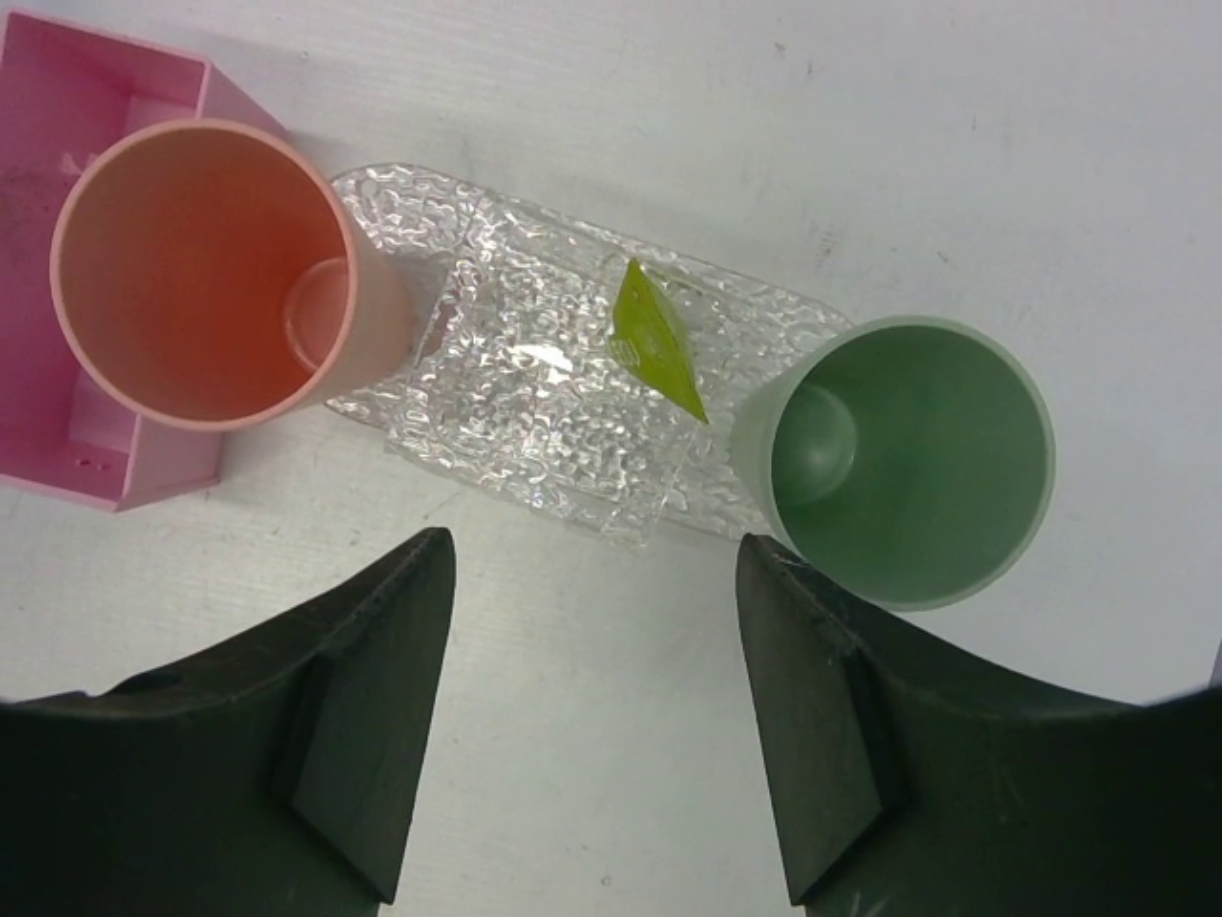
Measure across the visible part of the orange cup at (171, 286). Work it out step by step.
Physical span ~ 8.8 cm
Edge pixels: (61, 326), (354, 222)
Span in pixels = sqrt((354 - 61)**2 + (326 - 222)**2) = 311 px
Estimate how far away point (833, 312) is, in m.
0.34
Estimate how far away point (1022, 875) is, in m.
0.06
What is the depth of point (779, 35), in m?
0.33
